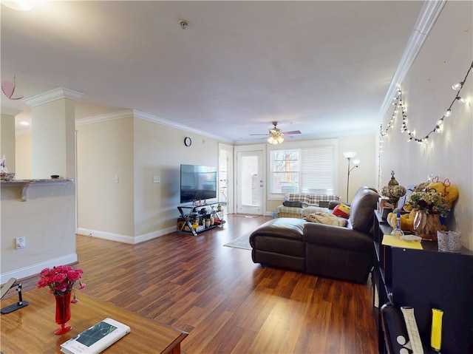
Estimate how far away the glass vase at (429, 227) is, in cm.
128.9
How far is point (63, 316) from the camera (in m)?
1.121
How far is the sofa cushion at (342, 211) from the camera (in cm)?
408.6
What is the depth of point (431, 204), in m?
1.266
